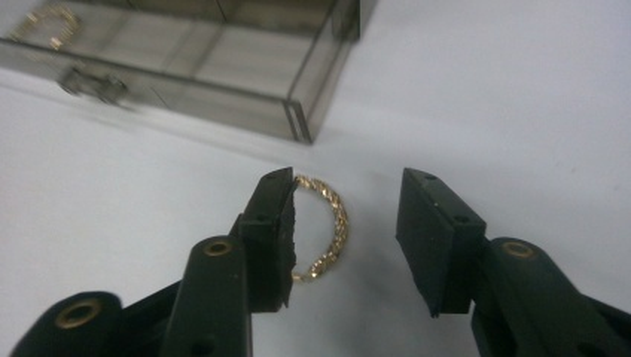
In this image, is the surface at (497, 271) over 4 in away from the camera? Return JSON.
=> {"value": false}
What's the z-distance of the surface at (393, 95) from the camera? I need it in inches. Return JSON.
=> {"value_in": 6.1}
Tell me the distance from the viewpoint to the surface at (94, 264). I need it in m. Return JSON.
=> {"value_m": 0.135}
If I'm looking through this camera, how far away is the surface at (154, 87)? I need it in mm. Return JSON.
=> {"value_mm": 150}
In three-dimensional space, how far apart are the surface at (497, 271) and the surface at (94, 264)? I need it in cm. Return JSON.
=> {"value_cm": 14.9}
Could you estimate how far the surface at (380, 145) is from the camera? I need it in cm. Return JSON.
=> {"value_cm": 14.5}
